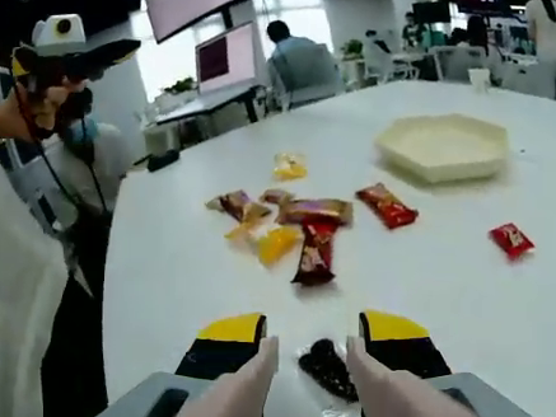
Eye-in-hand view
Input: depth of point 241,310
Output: Roughly 213 millimeters
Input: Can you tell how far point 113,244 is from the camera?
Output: Roughly 367 millimeters
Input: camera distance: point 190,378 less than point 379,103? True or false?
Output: True
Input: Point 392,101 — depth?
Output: Roughly 706 millimeters
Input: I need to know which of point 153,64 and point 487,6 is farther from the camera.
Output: Point 153,64
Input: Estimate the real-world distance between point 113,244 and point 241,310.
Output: Roughly 276 millimeters
